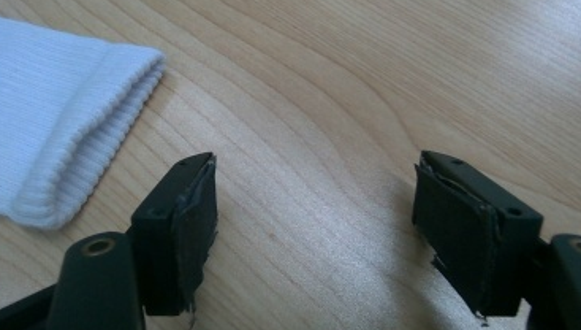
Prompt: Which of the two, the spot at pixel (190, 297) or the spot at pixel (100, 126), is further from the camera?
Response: the spot at pixel (100, 126)

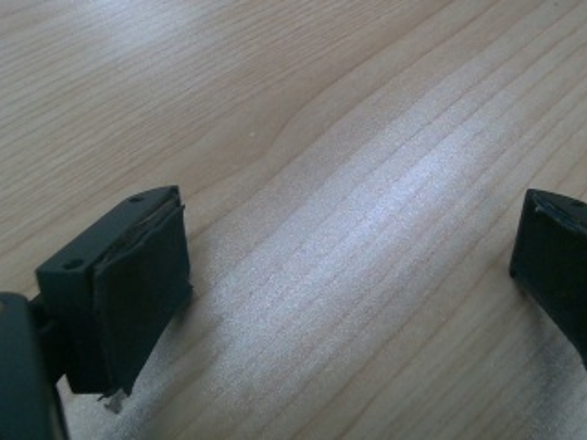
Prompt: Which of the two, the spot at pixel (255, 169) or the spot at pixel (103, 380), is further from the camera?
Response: the spot at pixel (255, 169)

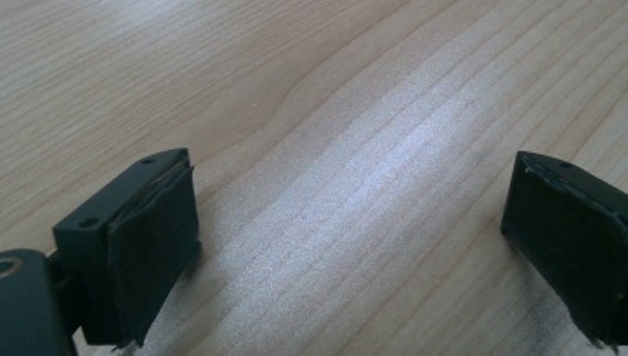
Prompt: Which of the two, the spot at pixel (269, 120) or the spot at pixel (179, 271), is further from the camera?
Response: the spot at pixel (269, 120)

